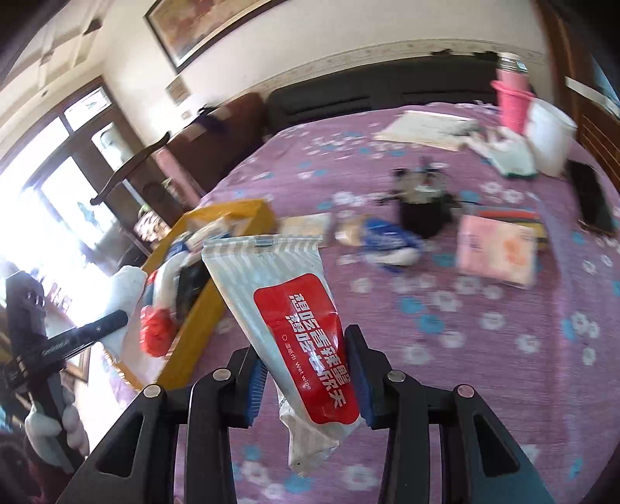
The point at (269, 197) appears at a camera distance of 42.2 centimeters.
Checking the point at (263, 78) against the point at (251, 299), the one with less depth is the point at (251, 299).
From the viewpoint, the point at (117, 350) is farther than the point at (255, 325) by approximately 9.4 centimeters.
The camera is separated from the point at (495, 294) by 16.8 centimeters.
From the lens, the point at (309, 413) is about 9.1 centimeters away.
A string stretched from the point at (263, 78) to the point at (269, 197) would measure 181.8 centimeters.
